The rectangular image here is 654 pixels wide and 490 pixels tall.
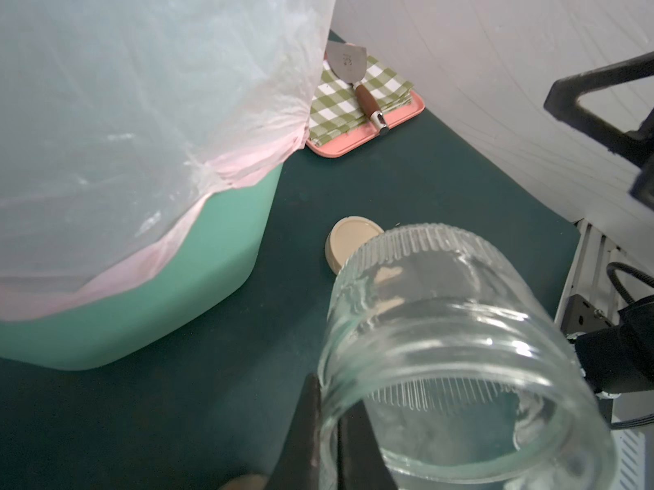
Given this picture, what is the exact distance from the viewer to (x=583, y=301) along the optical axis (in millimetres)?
396

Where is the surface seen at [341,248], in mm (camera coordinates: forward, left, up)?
(313, -17, -3)

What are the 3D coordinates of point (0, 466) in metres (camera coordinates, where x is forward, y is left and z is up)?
(0.176, 0.204, -0.130)

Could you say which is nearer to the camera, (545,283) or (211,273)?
(211,273)

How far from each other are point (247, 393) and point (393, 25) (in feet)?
2.293

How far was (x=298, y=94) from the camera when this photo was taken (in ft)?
0.350

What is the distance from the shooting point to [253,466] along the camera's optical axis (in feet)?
0.697

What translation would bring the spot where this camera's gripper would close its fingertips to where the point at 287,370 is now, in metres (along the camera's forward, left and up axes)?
(0.154, 0.036, -0.058)

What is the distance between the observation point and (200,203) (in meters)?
0.081

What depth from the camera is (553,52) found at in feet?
1.464

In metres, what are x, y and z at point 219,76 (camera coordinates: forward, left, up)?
(0.071, 0.028, 0.041)

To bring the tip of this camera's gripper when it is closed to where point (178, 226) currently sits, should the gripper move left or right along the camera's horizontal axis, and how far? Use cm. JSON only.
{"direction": "left", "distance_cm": 4.2}

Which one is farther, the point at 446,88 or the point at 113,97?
the point at 446,88

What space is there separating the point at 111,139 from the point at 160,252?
0.028m

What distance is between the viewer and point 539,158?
0.525 meters

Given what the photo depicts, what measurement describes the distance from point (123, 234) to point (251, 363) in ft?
0.653

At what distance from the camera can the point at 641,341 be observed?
10.88 inches

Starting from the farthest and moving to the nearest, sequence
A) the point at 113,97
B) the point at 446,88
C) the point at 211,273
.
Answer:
the point at 446,88 > the point at 211,273 > the point at 113,97

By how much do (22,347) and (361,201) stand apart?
1.083 feet

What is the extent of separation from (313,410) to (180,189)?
0.069 metres

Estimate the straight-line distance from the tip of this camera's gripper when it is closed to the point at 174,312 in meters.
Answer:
0.150

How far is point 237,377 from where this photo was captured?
0.778 feet

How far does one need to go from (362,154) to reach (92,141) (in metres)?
0.401

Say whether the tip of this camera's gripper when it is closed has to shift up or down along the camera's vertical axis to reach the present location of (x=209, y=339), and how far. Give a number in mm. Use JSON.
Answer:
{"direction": "down", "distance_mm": 30}

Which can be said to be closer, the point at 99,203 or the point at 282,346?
the point at 99,203

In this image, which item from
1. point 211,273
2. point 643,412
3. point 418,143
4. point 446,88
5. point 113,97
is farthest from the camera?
point 446,88

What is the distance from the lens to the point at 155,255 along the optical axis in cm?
7.4
